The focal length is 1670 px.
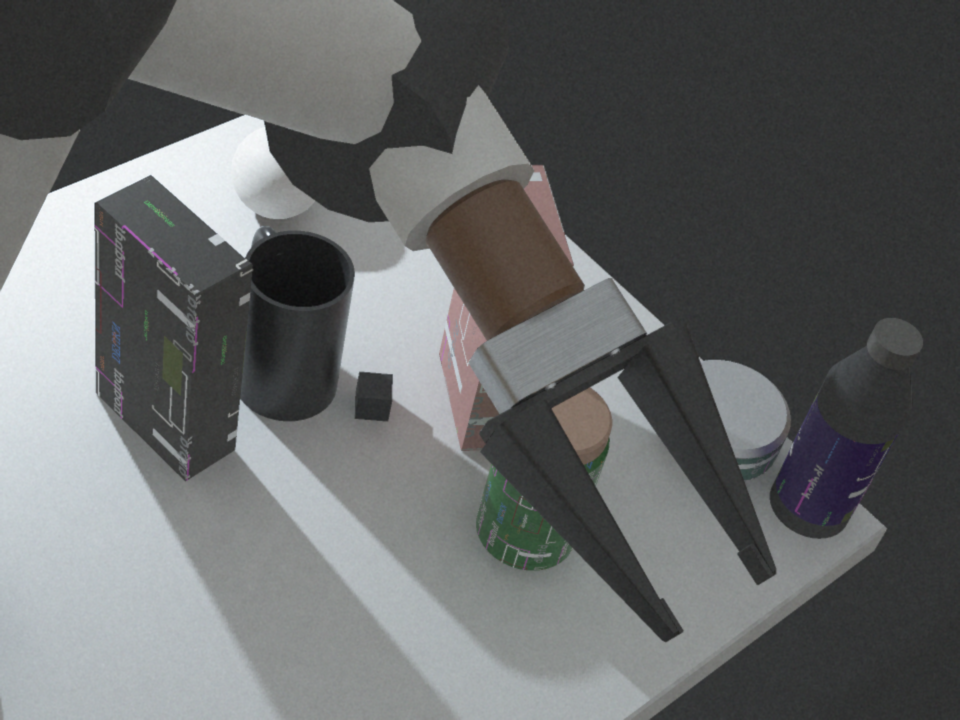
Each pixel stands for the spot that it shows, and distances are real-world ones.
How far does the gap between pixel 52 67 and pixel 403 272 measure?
679 mm

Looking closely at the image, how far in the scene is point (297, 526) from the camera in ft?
3.40

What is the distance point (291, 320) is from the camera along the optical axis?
101.7 centimetres

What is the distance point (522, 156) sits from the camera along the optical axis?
2.400ft

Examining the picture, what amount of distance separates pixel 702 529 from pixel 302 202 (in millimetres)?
362

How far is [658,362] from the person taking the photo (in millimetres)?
713

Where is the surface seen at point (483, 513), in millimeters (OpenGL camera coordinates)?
(2, -95, -1032)

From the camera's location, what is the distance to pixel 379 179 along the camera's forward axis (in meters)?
0.73

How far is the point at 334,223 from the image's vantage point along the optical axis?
3.995ft

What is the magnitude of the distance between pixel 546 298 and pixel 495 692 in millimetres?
352

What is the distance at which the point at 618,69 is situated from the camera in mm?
2805

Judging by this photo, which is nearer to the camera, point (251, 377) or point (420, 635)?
point (420, 635)

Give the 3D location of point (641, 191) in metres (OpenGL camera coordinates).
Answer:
(0.253, 0.264, -2.611)

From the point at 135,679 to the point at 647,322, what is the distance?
18.02 inches

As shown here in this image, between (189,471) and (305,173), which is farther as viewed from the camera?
(189,471)

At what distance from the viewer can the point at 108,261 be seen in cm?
97.4

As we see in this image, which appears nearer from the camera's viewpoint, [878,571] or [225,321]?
[225,321]

